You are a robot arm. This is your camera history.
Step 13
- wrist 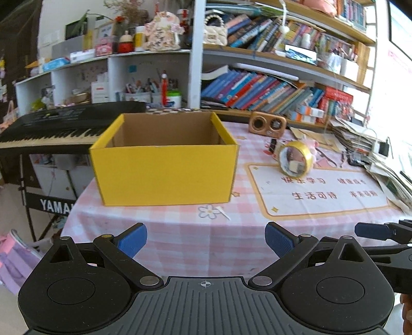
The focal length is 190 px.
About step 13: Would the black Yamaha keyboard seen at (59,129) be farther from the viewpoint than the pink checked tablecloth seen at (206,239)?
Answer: yep
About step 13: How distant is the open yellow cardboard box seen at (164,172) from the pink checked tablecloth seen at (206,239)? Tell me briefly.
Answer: approx 13.5 centimetres
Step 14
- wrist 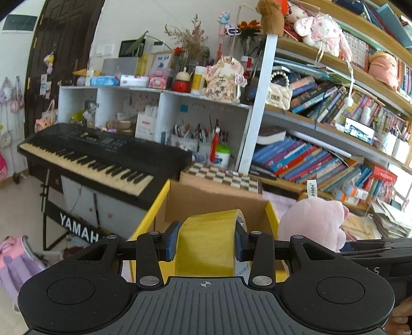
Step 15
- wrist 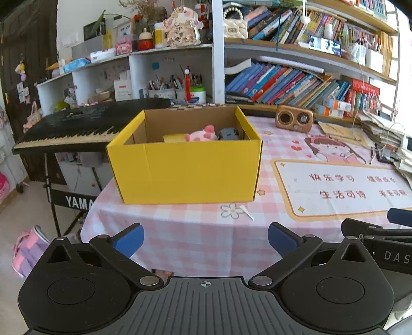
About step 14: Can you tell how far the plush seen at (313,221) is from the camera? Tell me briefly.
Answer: Close to 16.1 centimetres.
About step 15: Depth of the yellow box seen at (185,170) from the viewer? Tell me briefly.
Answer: The yellow box seen at (185,170) sits about 28.6 centimetres away.
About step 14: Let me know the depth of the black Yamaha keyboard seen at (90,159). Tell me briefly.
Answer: 64.7 centimetres or so.
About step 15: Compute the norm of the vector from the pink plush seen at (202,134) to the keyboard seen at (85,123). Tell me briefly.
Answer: About 58.3 centimetres.
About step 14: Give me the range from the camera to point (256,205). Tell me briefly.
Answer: Maybe 41.4 centimetres.
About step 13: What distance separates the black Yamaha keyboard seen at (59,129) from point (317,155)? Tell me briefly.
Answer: approx 100.1 centimetres
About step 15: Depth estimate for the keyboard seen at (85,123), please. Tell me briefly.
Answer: Roughly 67.0 centimetres.
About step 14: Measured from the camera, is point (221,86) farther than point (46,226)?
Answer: nope
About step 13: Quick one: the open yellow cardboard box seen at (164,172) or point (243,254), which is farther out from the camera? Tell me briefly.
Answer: Point (243,254) is further away.
